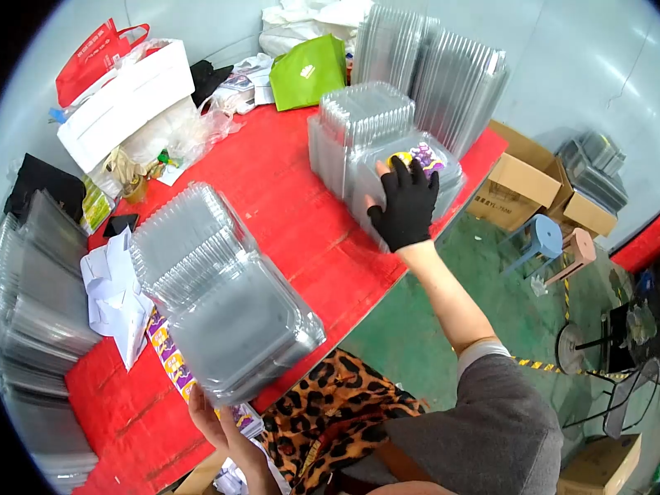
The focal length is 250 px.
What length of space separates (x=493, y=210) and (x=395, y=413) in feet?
5.761

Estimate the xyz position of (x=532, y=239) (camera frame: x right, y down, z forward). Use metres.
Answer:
(1.297, -0.058, 1.242)

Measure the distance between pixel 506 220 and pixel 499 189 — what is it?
0.387m

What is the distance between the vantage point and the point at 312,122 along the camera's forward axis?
51.2 cm

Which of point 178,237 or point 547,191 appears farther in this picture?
point 547,191

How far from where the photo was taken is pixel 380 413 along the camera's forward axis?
0.482 m

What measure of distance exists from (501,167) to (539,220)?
1.418ft

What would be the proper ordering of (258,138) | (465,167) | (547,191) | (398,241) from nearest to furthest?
(398,241) → (465,167) → (258,138) → (547,191)

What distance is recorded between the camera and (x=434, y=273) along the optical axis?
1.229 ft

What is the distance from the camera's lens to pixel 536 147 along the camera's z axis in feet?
4.397

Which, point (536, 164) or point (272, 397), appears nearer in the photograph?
point (272, 397)

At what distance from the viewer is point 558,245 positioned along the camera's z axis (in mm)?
1162

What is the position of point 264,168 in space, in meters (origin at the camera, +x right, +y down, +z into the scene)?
(-0.189, -0.222, 0.679)

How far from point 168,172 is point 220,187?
0.831ft

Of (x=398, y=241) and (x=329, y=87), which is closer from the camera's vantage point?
(x=398, y=241)

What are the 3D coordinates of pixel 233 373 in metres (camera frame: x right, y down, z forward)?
(-0.128, 0.159, 0.279)

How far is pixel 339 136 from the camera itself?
45.2 centimetres

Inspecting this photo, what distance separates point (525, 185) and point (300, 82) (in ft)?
5.035

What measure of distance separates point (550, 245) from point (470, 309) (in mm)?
1442

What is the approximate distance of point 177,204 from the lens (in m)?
0.349

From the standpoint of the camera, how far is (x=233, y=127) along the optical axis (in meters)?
0.758

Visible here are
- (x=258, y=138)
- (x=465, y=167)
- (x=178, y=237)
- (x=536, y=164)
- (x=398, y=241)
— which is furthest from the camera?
(x=536, y=164)

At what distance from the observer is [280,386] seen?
409 mm
